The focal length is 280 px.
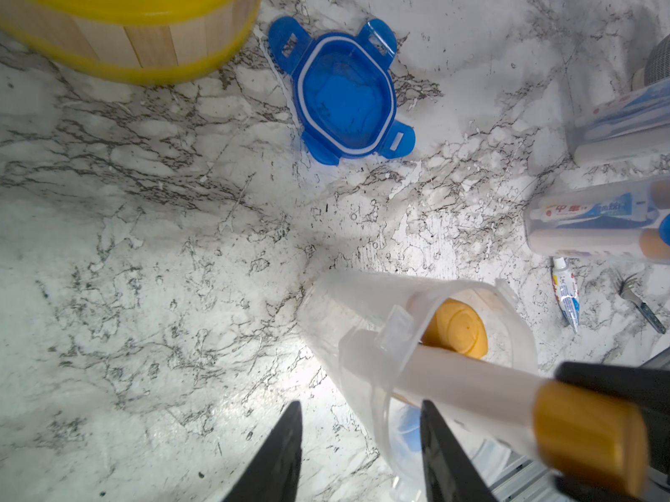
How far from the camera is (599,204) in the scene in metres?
0.24

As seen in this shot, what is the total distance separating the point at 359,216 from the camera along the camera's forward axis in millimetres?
231

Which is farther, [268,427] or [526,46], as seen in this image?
[526,46]

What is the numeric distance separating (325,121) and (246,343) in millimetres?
163

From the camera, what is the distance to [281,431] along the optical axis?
0.08 meters

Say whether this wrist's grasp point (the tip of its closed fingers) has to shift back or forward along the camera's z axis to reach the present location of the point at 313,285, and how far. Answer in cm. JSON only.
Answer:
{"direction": "forward", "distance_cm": 12.4}

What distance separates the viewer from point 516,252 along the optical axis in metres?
0.31

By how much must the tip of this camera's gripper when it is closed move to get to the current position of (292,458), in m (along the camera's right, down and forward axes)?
(-0.019, 0.002, -0.016)

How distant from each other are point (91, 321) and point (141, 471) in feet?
0.31

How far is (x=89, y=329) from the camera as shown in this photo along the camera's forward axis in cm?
17.1

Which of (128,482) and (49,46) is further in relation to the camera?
(128,482)

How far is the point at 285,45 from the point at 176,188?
11.8 cm

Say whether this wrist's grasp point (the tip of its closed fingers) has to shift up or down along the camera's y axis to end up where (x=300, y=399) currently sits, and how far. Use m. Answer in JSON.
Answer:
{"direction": "down", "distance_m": 0.057}

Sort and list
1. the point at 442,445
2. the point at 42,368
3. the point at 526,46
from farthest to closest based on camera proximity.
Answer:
1. the point at 526,46
2. the point at 42,368
3. the point at 442,445

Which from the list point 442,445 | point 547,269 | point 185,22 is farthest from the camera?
point 547,269

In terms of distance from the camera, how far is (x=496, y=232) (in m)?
0.29

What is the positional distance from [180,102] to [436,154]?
0.20 meters

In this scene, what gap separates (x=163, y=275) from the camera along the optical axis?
18.3cm

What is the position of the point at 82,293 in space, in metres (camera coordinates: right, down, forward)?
(-0.141, 0.023, 0.169)

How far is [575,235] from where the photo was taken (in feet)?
0.86

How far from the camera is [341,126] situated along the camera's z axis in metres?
0.22

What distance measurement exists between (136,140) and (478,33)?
30.7 cm

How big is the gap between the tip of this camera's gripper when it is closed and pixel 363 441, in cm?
18.3

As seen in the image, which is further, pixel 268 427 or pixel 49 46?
pixel 268 427

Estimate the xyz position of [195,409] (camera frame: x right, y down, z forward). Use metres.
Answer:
(-0.092, 0.099, 0.193)

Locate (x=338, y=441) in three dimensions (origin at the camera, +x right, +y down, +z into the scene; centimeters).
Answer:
(0.4, 15.0, 23.4)

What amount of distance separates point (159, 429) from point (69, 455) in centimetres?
4.3
